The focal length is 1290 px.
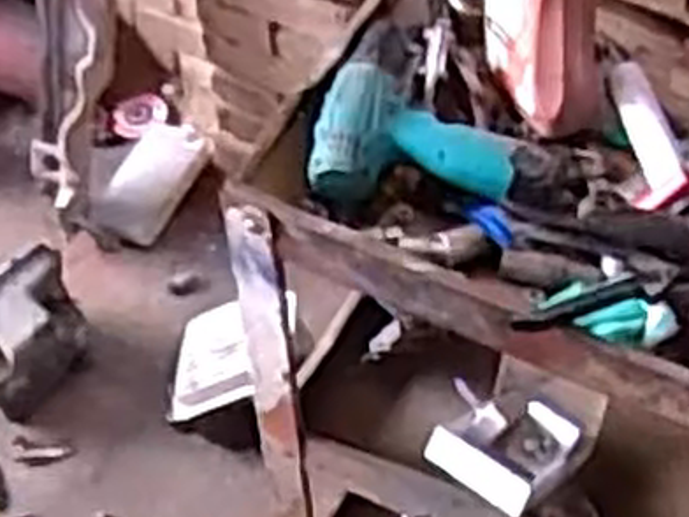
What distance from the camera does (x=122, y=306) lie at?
1.94 m

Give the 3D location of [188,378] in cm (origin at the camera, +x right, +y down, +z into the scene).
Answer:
(-20.1, 15.9, 171.6)

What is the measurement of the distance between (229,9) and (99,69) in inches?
8.38

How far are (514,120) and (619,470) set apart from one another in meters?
0.41

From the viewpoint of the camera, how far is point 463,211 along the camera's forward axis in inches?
40.27

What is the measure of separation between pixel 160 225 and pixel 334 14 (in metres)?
0.48

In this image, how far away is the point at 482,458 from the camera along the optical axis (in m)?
1.18

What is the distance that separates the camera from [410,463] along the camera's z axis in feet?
3.95

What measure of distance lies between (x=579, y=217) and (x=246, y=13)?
3.105ft

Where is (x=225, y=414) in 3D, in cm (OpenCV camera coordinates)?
(-15.5, 20.7, 173.0)

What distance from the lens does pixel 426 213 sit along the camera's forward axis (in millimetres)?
1038

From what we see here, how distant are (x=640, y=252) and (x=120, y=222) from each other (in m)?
1.19

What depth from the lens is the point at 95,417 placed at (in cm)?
179.8

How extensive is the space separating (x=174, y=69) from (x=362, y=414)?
96.9 cm

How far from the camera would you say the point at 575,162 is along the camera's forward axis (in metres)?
1.07

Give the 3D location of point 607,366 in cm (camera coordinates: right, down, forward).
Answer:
(18.7, 7.7, 90.6)

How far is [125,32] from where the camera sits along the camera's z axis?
6.914ft

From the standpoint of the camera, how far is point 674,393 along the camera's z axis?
0.89m
